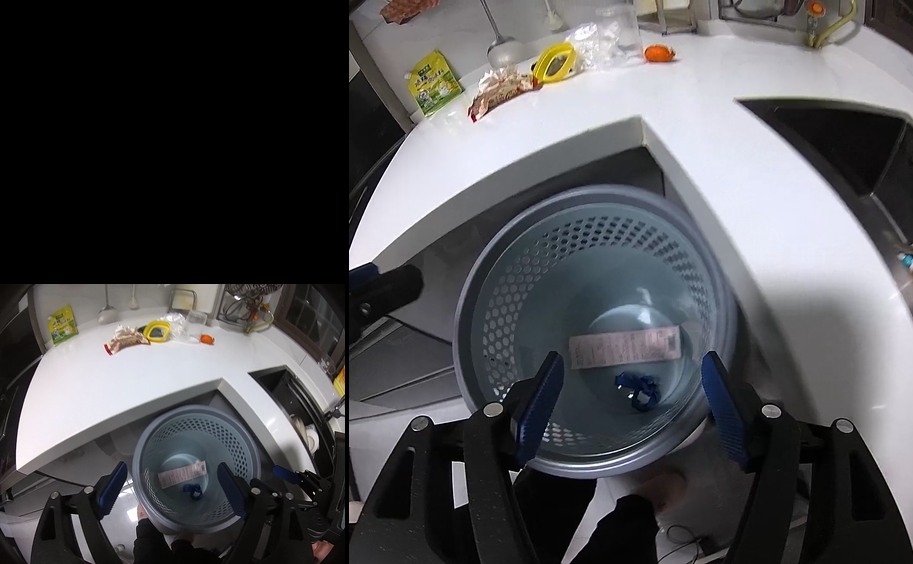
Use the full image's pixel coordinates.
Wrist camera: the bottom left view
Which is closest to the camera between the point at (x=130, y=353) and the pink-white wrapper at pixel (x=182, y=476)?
The point at (x=130, y=353)

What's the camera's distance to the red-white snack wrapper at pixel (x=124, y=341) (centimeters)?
About 26.1 centimeters

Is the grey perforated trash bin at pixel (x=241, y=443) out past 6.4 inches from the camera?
Yes

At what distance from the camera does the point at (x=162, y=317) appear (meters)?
About 0.296 meters

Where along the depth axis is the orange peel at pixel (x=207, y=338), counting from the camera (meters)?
About 0.318 meters

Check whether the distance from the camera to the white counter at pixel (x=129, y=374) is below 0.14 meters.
No

